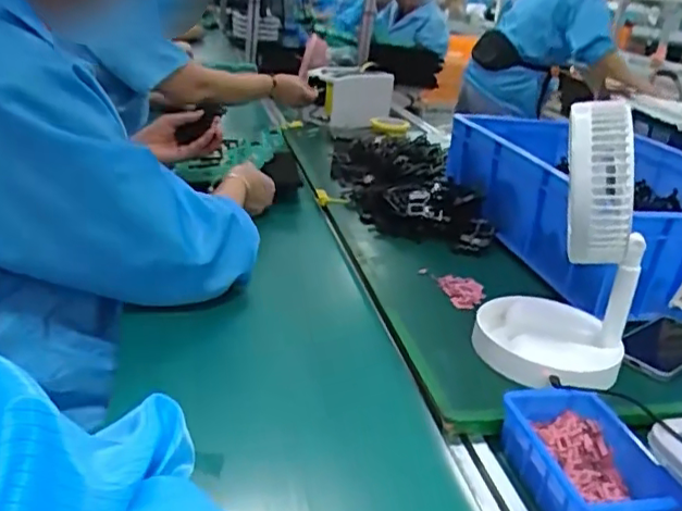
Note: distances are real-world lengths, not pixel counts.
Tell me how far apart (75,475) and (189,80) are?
105.7cm

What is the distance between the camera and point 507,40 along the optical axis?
176.8 cm

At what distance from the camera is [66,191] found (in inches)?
23.20

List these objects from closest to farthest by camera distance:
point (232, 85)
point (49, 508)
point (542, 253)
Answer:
1. point (49, 508)
2. point (542, 253)
3. point (232, 85)

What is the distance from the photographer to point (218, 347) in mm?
829

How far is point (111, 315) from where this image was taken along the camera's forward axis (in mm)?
755

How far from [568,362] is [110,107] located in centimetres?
51.8

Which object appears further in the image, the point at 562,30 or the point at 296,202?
the point at 562,30

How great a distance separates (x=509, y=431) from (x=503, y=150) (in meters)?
0.489

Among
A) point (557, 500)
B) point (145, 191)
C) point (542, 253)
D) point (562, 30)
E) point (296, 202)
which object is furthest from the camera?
point (562, 30)

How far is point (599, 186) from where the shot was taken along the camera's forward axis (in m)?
0.559

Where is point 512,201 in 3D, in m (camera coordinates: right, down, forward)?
(0.246, -0.077, 0.920)

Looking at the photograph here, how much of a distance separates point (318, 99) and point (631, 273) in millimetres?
980

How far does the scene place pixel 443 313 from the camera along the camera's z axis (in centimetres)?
77.7

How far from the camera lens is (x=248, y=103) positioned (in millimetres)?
1386

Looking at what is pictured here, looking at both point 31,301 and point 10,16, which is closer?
point 10,16

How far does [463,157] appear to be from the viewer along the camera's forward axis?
104.2cm

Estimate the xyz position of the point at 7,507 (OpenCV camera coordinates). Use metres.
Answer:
(-0.122, 0.092, 0.235)

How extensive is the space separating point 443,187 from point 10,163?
25.16 inches

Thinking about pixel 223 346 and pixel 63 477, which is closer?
pixel 63 477

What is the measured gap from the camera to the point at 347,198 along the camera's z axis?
1.087 m

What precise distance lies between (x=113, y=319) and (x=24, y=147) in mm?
274

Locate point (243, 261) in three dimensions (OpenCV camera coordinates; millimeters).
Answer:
(-115, 7, 755)
